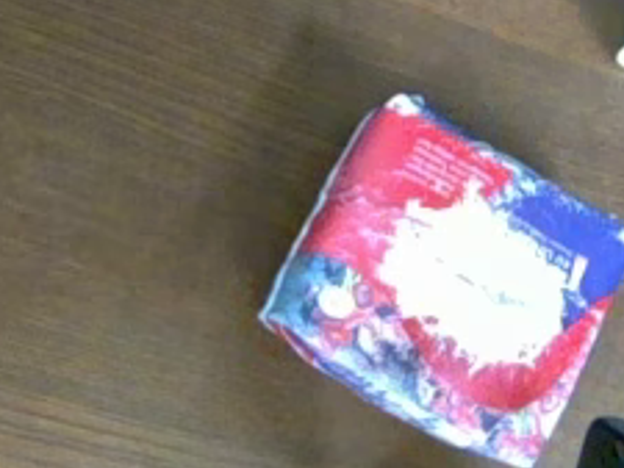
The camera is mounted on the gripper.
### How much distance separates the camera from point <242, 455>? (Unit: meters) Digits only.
0.449

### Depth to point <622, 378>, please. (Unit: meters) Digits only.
0.505

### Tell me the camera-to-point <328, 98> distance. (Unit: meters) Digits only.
0.466

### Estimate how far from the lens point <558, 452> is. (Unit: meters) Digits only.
0.494

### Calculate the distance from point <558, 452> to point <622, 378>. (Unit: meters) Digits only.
0.052

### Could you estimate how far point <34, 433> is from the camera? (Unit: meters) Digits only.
0.422

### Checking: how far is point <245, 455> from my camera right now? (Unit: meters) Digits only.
0.450

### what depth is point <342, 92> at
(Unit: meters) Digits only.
0.468

